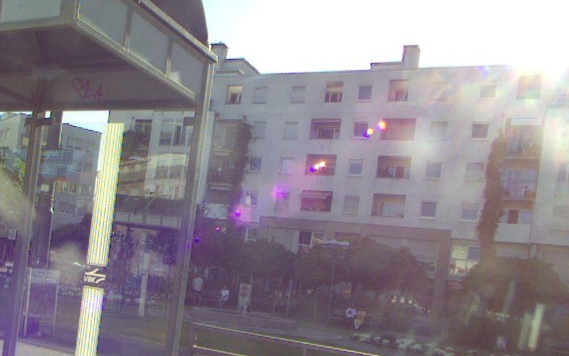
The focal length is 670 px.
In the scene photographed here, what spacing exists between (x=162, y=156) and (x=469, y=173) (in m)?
25.0

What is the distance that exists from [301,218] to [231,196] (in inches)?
246

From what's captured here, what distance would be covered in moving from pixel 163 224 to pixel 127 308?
46.3 feet

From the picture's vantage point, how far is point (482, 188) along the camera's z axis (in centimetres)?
5142

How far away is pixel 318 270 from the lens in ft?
111

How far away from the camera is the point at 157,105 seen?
4.25 meters

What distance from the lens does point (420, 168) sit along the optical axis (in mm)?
53045

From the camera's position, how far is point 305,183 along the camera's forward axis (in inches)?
2193

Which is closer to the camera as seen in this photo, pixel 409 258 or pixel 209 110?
pixel 209 110

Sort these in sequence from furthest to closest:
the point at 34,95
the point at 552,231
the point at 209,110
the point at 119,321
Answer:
the point at 552,231, the point at 119,321, the point at 34,95, the point at 209,110

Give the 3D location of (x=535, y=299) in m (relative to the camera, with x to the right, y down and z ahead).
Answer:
(10.83, 5.28, 31.94)

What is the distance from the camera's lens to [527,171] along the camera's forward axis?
52428mm

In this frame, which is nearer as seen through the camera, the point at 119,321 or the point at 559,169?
the point at 119,321

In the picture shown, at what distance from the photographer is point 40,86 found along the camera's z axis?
4575 mm

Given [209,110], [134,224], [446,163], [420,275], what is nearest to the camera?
[209,110]

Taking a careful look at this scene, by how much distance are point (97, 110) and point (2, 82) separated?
969mm

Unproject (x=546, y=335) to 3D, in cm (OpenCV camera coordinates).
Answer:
(1085, 653, 3043)

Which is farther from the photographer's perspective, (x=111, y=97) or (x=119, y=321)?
(x=119, y=321)

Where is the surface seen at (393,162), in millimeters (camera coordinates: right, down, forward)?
(8187, -1027, 55568)

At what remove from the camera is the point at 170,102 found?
4.31 metres

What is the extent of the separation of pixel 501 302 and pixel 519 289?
860mm

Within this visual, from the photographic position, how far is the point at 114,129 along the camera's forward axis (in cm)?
441

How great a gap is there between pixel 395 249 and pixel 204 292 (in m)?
16.7
